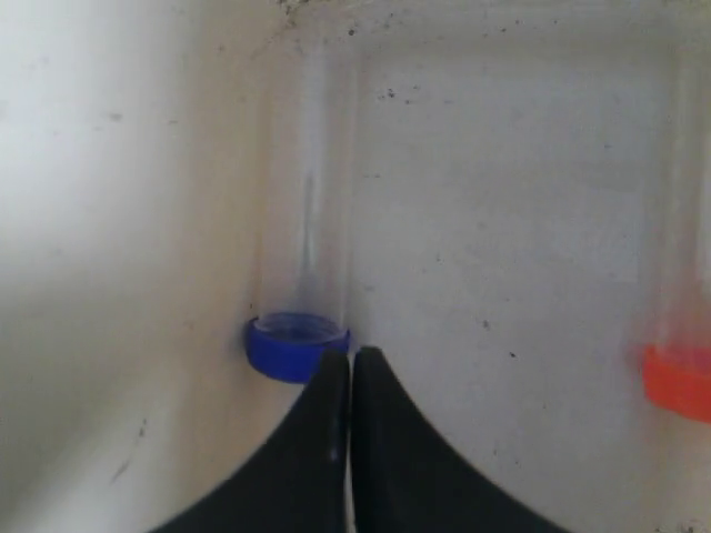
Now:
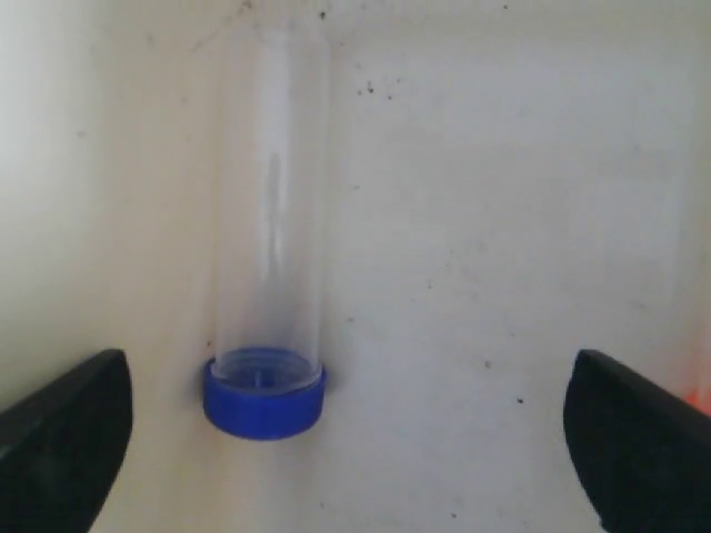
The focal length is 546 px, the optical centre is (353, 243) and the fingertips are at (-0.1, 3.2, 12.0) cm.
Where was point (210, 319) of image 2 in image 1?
[253, 288]
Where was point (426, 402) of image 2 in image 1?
[432, 355]
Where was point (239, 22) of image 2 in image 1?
[285, 36]
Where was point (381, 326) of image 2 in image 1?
[396, 293]
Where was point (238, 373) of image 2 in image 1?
[277, 330]
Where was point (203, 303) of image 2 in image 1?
[249, 272]
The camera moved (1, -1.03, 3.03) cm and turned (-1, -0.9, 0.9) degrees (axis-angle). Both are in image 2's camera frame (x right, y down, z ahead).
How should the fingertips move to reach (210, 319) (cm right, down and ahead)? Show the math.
Same point in image 1: (253, 288)
Lens distortion: small
Corrected for the turn = (253, 288) rotated by (1, 0.9, -0.9) degrees = (263, 280)
Parallax in x = 263 - 210 = 53 px
Pixels from centre = 263 - 353 = -90 px
Depth = (focal length × move right - pixels from centre × move ahead) / parallax = (546 × 1 - (-90) × 3.03) / 53 = (546 - (-272.7)) / 53 = 818.7 / 53 = 15.4 cm
Right of the camera = (x - centre x) × depth / focal length = (210 - 353) × 15.4 / 546 = -4.0 cm
Down from the camera = (y - centre y) × depth / focal length = (319 - 243) × 15.4 / 546 = 2.1 cm
Offset = (right, down, depth) - fingertips = (-4.0, 2.1, 15.4) - (-0.1, 3.2, 12.0) = (-3.9, -1.1, 3.4) cm
Between the fingers? no
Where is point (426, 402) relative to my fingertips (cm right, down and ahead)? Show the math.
Same point in image 1: (432, 355)
Lens distortion: small
Corrected for the turn = (432, 355) rotated by (1, 0.9, -0.9) degrees = (442, 344)
Parallax in y = 344 - 402 = -58 px
Pixels from centre = 344 - 243 = 101 px
Depth = (focal length × move down - pixels from centre × move ahead) / parallax = (546 × (-1.03) - 101 × 3.03) / (-58) = (-562.38 - 306.03) / (-58) = -868.41 / (-58) = 15.0 cm
Right of the camera = (x - centre x) × depth / focal length = (426 - 353) × 15.0 / 546 = 2.0 cm
Down from the camera = (y - centre y) × depth / focal length = (402 - 243) × 15.0 / 546 = 4.4 cm
Offset = (right, down, depth) - fingertips = (2.0, 4.4, 15.0) - (-0.1, 3.2, 12.0) = (2.1, 1.2, 3.0) cm
Between the fingers? no
